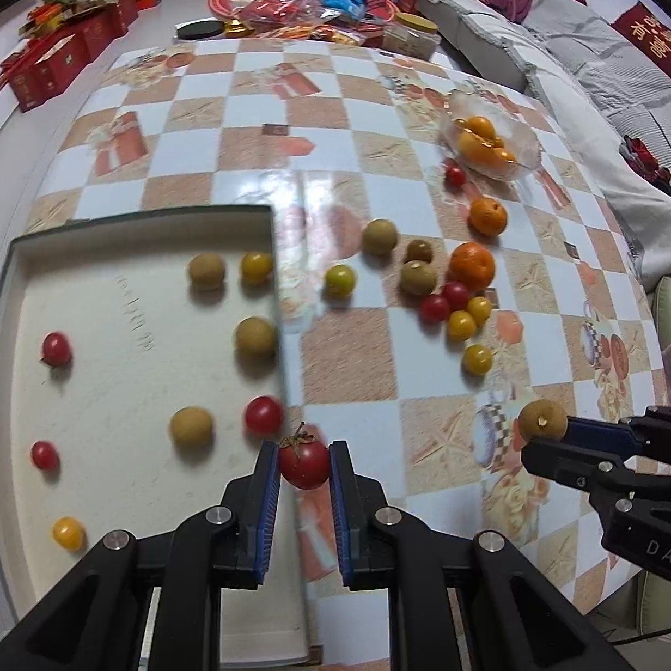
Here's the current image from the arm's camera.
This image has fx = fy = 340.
[request] How much jaw opening does the red tomato at pixel column 304, row 464 require in centimetres?
[reply] 2.1 cm.
[request] Now find how far the tray at pixel column 138, row 216 is from the checkered tablecloth at pixel column 242, row 151. (Unit: centimetres)
[reply] 12.4 cm.
[request] The checkered tablecloth at pixel column 242, row 151 — depth in centimetres?
[reply] 25.4 cm.
